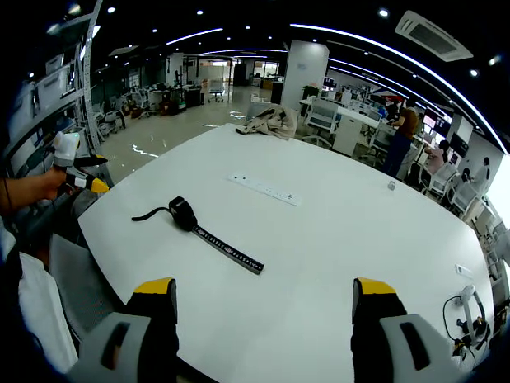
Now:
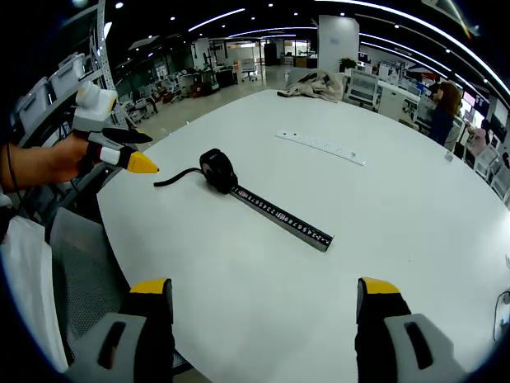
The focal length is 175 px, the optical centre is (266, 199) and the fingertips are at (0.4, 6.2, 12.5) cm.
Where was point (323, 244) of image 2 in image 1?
[257, 269]
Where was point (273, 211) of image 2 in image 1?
[223, 246]
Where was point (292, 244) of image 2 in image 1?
[237, 270]
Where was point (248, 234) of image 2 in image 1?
[205, 262]
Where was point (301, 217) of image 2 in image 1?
[242, 250]
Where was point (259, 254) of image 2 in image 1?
[214, 276]
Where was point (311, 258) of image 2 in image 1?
[251, 280]
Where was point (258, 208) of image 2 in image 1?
[212, 243]
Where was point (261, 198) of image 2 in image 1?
[214, 236]
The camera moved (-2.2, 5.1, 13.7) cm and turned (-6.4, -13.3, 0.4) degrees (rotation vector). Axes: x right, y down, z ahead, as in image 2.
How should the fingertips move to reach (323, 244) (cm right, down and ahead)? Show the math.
Same point in image 1: (257, 269)
Lens distortion: too large to triangulate
Estimated depth ≈ 27.2 cm
Right of the camera ≈ 9.6 cm
Down from the camera ≈ 7.5 cm
From the fingertips = (right, down, depth) − fingertips = (9.6, 7.5, 27.2) − (0.4, 6.2, 12.5) = (9.2, 1.3, 14.7) cm
Would the fingertips close on that exact spot? no
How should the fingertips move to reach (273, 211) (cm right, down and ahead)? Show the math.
Same point in image 1: (223, 246)
Lens distortion: too large to triangulate
Estimated depth ≈ 32.9 cm
Right of the camera ≈ 1.5 cm
Down from the camera ≈ 2.4 cm
From the fingertips = (right, down, depth) − fingertips = (1.5, 2.4, 32.9) − (0.4, 6.2, 12.5) = (1.1, -3.8, 20.4) cm
Would the fingertips close on that exact spot? no
